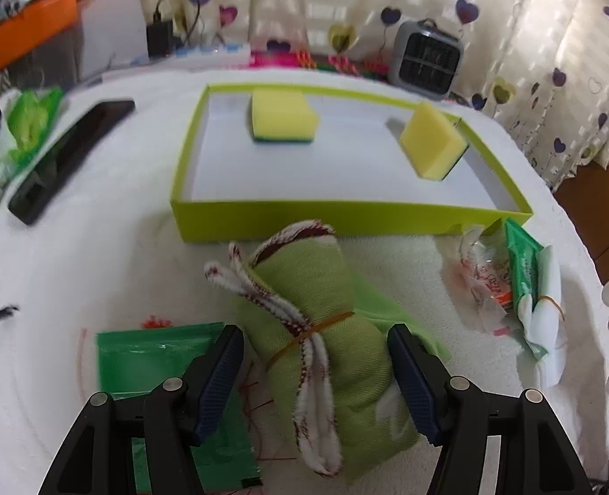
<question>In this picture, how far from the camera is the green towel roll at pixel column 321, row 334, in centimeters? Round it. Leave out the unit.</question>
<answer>9</answer>
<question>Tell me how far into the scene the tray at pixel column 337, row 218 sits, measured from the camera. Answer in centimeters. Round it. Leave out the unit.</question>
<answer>15</answer>
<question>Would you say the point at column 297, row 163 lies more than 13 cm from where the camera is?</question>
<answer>Yes.</answer>
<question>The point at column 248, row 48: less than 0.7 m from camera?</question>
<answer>Yes.</answer>
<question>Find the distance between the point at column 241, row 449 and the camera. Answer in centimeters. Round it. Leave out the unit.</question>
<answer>9</answer>
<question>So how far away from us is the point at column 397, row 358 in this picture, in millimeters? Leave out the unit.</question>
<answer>94</answer>
